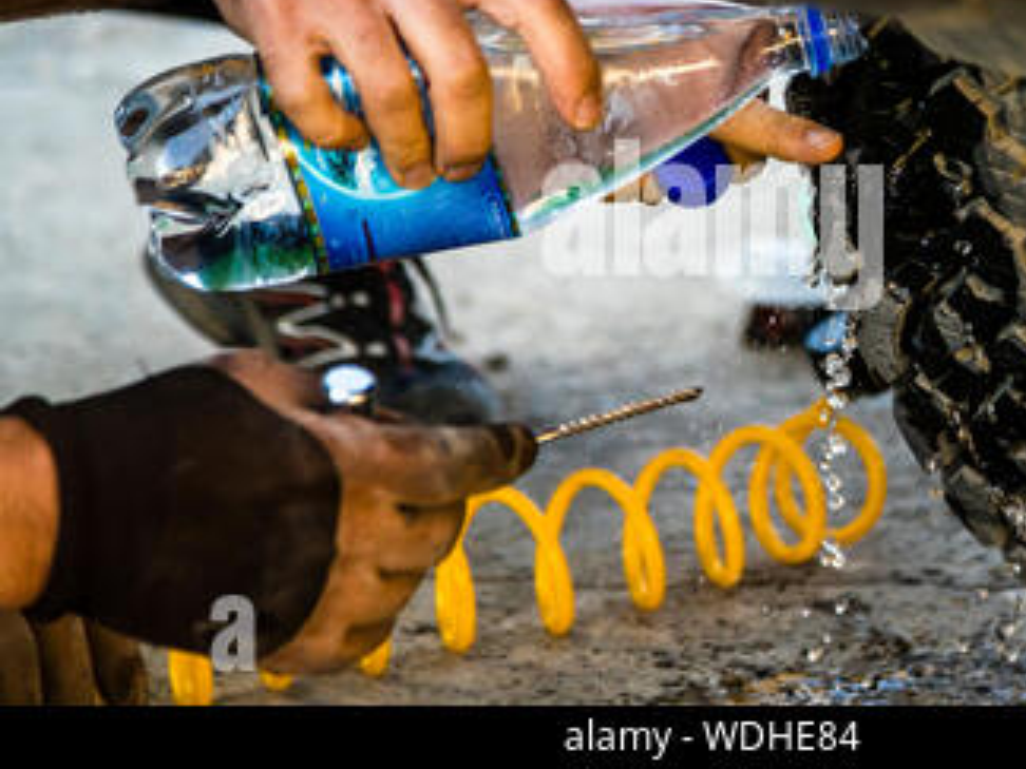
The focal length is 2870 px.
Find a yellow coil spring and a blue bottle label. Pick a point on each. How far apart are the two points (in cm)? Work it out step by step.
Yellow coil spring: at (638, 533), depth ≈ 98.7 cm
Blue bottle label: at (381, 200), depth ≈ 87.6 cm
Gap in the image plane ≈ 13.5 cm
Depth gap = 98.7 - 87.6 = 11.1 cm
Distance = sqrt(gap in the image plane^2 + depth gap^2) = sqrt(13.5^2 + 11.1^2) = 17.5 cm
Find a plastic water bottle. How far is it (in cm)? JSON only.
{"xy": [527, 175], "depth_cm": 91.2}
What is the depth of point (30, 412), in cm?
78.6
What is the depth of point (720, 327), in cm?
131.9
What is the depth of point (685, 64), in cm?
92.1
